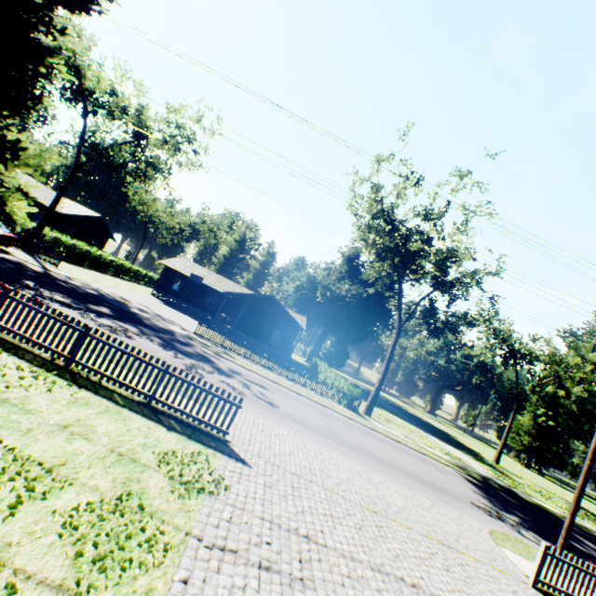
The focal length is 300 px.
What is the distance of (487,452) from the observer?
170 ft

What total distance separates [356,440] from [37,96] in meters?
18.8

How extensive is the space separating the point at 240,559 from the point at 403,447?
60.8ft

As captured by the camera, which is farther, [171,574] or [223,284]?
[223,284]

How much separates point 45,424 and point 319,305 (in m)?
48.9

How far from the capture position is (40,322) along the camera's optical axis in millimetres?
8531

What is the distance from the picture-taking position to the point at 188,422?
28.0ft

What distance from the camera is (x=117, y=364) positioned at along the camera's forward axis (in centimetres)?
859

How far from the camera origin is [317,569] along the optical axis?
5.41 m

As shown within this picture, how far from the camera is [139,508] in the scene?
4.84 meters

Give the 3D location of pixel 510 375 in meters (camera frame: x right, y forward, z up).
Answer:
(53.64, 75.12, -19.60)

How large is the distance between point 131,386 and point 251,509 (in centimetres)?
485

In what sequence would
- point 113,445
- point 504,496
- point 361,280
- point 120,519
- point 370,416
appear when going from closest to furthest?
point 120,519 → point 113,445 → point 504,496 → point 370,416 → point 361,280

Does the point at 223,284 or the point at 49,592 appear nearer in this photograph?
the point at 49,592

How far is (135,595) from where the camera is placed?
11.7 feet

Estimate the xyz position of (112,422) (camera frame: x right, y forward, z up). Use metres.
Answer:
(-4.27, 6.85, -2.86)

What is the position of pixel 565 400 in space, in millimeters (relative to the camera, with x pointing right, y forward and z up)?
(32961, 36688, -12669)

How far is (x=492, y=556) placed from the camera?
31.3ft

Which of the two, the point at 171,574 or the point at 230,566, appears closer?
the point at 171,574

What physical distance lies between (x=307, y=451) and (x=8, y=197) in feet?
41.9

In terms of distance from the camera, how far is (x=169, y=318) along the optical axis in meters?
26.8

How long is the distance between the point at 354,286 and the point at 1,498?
4597 centimetres

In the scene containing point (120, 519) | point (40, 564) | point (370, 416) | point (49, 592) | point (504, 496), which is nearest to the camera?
point (49, 592)
